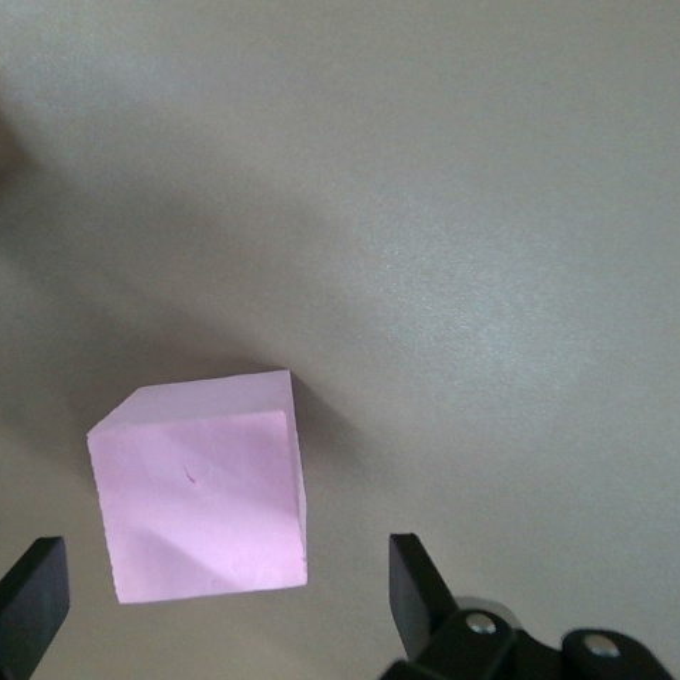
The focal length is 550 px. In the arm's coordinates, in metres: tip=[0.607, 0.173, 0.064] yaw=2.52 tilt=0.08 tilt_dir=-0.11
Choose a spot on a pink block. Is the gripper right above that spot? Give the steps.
Pink block: pixel (197, 471)
Where the gripper would land: (232, 527)
Offset right in the image ≈ -0.011 m
Offset up in the image ≈ 0.018 m
Image right, in the arm's axes = (cos(yaw), sin(yaw)) = (cos(2.52), sin(2.52)) = (-0.813, 0.582)
Image up, in the arm's axes = (-sin(yaw), cos(yaw)) = (-0.582, -0.813)
Move = offset right × image right + offset up × image up = -0.011 × (-0.813, 0.582) + 0.018 × (-0.582, -0.813) = (-0.002, -0.021) m
Goal = tip + move = (0.607, 0.173) + (-0.002, -0.021) = (0.605, 0.152) m
Distance to move = √((-0.002)² + (-0.021)²) = 0.021 m
Lined up (within 0.02 m)? 0.021 ≥ 0.02, so no
